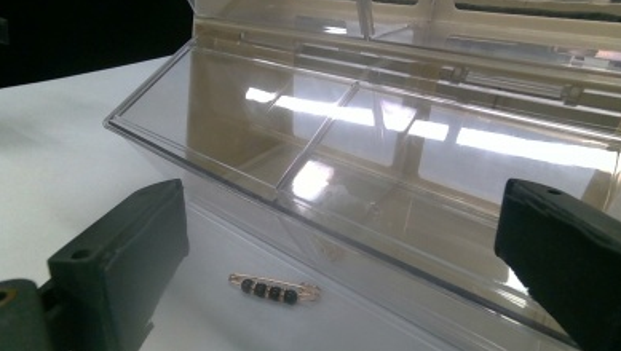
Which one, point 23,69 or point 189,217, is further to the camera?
point 23,69

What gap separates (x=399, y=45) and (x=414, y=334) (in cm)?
17.0

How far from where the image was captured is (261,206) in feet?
0.474

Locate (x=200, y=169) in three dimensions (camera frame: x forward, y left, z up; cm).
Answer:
(16.2, 5.2, 0.3)

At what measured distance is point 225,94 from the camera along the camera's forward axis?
0.263m

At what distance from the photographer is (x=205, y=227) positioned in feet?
0.798

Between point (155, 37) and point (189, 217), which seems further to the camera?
point (155, 37)

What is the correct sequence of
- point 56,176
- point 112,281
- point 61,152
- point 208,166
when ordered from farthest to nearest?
point 61,152, point 56,176, point 208,166, point 112,281

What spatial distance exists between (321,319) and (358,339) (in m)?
0.021

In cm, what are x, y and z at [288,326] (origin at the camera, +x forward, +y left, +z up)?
(17.9, 1.1, -7.8)

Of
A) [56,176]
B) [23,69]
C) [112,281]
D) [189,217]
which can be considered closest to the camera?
[112,281]

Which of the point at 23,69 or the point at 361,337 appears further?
the point at 23,69

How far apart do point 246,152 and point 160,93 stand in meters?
0.101

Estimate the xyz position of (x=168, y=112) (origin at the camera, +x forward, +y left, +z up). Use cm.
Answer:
(23.8, 9.8, 4.4)

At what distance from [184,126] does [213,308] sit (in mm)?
135

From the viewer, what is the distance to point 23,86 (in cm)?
49.8

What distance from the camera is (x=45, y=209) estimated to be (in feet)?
0.845

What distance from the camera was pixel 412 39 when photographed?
0.218 meters

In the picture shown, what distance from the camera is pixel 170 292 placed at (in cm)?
19.4

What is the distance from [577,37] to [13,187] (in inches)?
16.16

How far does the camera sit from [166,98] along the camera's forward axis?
233 millimetres

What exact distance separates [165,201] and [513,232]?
85 mm

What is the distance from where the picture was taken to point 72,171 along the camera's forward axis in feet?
1.003
